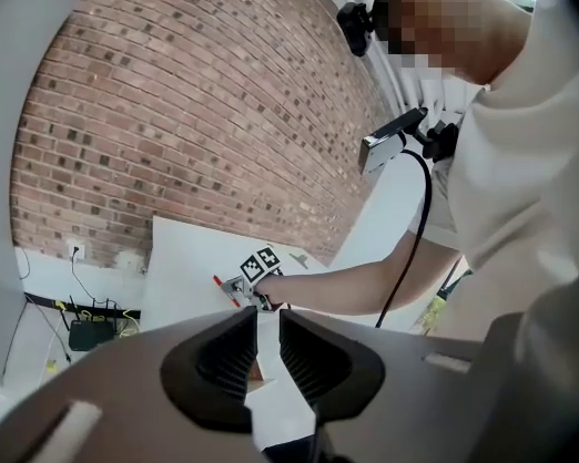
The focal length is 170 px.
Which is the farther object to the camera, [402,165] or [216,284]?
[402,165]

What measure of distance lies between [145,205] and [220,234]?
42.3 centimetres

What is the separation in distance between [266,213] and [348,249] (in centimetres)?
142.4

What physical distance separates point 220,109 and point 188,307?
0.84m

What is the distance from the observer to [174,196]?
2.283 feet

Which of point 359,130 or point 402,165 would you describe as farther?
point 402,165

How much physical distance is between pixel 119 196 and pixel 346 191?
1.79 meters

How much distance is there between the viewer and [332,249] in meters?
2.05

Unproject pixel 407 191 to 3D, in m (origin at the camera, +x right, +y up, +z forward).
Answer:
(1.448, 0.480, 1.818)

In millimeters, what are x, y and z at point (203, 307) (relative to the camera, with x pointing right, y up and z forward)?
(-232, -213, 398)

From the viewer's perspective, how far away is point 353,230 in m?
2.15

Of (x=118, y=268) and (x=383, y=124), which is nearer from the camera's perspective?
(x=118, y=268)

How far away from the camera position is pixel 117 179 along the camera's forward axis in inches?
19.08

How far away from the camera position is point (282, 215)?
1229mm

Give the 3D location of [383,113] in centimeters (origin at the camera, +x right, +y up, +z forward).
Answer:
(106.7, 128.1, 150.5)

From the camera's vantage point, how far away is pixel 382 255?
1893 millimetres

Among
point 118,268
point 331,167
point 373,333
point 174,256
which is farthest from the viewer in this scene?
point 331,167

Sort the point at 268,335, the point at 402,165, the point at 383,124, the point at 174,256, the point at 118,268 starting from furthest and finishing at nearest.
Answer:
the point at 402,165
the point at 383,124
the point at 268,335
the point at 118,268
the point at 174,256

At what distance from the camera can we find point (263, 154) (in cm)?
90.3

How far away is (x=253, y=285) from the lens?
1.252 feet

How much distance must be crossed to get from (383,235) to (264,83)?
1.94 m

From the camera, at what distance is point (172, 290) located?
0.37m

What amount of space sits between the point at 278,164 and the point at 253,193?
24.6 cm
